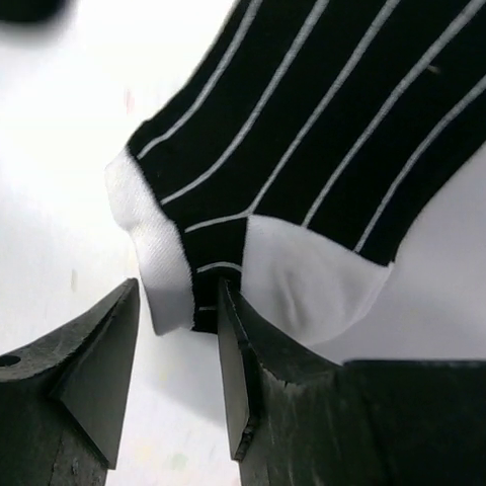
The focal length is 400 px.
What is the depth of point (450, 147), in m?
0.112
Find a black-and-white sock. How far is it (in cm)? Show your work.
Pixel: (286, 172)
Edge pixels: (106, 171), (455, 171)
Size in pixels = 455 - 106 = 349 px
Real size ~ 11.1 cm
Depth = focal length * real size / size in pixels = 400 * 11.1 / 349 = 12.7 cm
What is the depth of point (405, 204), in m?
0.121
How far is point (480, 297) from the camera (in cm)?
12.9
